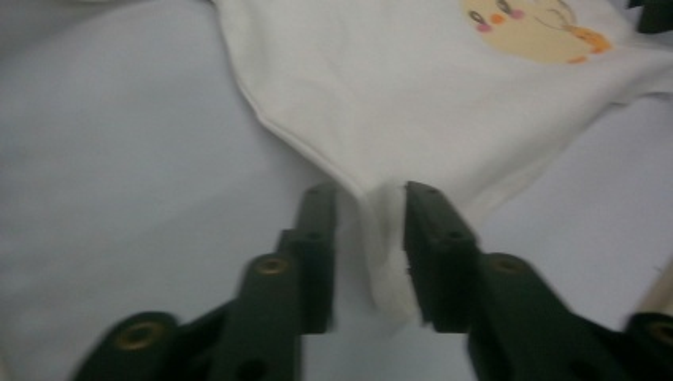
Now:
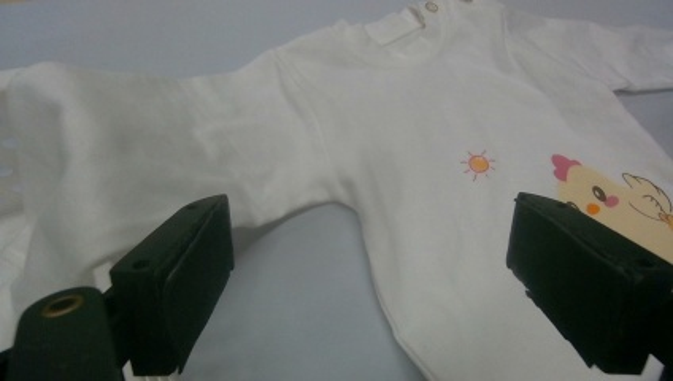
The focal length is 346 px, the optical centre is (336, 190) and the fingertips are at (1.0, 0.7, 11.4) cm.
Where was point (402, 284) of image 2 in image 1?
[269, 67]
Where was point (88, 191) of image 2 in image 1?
out of view
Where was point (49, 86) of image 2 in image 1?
out of view
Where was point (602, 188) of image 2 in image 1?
[507, 2]
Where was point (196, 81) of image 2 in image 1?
out of view
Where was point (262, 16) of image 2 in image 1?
out of view
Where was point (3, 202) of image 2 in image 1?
out of view
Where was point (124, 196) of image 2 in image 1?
out of view
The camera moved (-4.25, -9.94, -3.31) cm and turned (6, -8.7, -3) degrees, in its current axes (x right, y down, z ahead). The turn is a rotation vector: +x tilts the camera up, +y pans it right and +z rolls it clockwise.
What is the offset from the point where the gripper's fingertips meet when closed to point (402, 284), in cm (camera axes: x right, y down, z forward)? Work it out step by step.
In image 1: (269, 67)
Lens distortion: small
Without the rotation = (269, 67) rotated by (-6, 8.7, 3) degrees = (329, 106)
Parallax in y = 106 - 284 = -178 px
Pixels from centre = 106 - 190 = -84 px
Depth = (focal length · move down - pixels from centre · move ahead) / parallax = (346 · (-9.94) - (-84) · (-3.31)) / (-178) = (-3439.24 - 278.04) / (-178) = -3717.28 / (-178) = 20.9 cm
Right of the camera = (x - centre x) · depth / focal length = (402 - 336) · 20.9 / 346 = 4.0 cm
Down from the camera = (y - centre y) · depth / focal length = (284 - 190) · 20.9 / 346 = 5.7 cm
Offset = (right, down, depth) - fingertips = (4.0, 5.7, 20.9) - (1.0, 0.7, 11.4) = (3.0, 5.0, 9.5) cm
If I closed now, would that point be between the fingertips? no
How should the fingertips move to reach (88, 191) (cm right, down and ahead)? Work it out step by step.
In image 1: out of view, so can't triangulate
Depth ≈ 12.3 cm
Right of the camera ≈ -9.0 cm
Down from the camera ≈ 0.0 cm
Offset = (right, down, depth) - fingertips = (-9.0, 0.0, 12.3) - (1.0, 0.7, 11.4) = (-10.0, -0.7, 0.9) cm
If I closed now, would that point be between the fingertips? no
